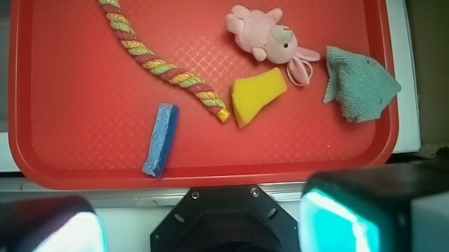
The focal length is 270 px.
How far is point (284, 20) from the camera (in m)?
0.30
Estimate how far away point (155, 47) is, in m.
0.29
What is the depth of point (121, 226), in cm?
28.0
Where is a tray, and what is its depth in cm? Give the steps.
Pixel: (84, 102)
Opposite edges: (10, 54), (390, 50)
Apparent size = √((390 − 10)² + (54 − 50)²) = 380 px
Actual size ≈ 40.4 cm
Distance from the camera = focal length × actual size ÷ apparent size = 270 × 40.4 ÷ 380 = 28.7 cm
